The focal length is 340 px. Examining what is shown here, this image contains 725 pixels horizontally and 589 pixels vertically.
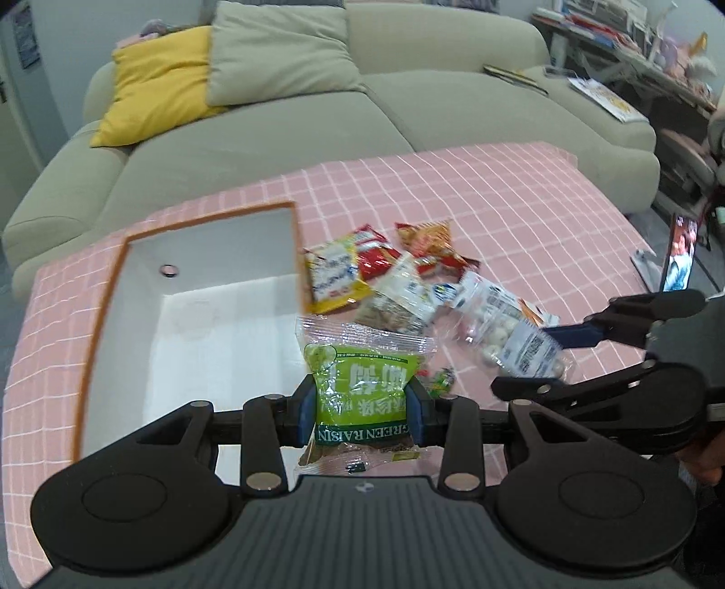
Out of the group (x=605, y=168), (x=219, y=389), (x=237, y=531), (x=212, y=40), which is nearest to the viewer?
(x=237, y=531)

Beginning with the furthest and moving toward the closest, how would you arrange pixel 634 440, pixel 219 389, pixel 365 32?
pixel 365 32
pixel 219 389
pixel 634 440

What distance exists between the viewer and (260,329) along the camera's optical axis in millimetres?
378

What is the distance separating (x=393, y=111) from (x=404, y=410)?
0.82 metres

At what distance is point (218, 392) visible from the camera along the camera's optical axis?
1.086ft

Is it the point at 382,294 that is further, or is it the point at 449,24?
the point at 449,24

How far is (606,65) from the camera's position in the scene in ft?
3.19

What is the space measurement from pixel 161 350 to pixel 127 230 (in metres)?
0.31

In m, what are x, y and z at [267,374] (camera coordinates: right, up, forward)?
(-0.103, -0.077, 0.345)

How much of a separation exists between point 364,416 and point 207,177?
0.63 m

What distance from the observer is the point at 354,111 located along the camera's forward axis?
0.74 m

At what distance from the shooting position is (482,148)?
65.3 centimetres

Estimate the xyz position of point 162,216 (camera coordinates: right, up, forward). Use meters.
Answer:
(-0.364, 0.156, 0.519)

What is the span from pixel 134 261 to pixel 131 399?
0.531ft

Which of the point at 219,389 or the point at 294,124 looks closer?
the point at 219,389

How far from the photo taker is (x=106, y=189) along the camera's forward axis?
24.26 inches

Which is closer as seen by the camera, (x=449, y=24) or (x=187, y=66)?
(x=187, y=66)

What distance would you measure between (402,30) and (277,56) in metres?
0.53

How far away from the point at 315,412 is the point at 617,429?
136mm

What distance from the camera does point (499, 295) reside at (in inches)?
15.13

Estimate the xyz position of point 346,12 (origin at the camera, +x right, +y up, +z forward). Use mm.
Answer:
(-61, 999, 843)

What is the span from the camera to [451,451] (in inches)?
2.79

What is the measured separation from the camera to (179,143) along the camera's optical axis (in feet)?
2.23
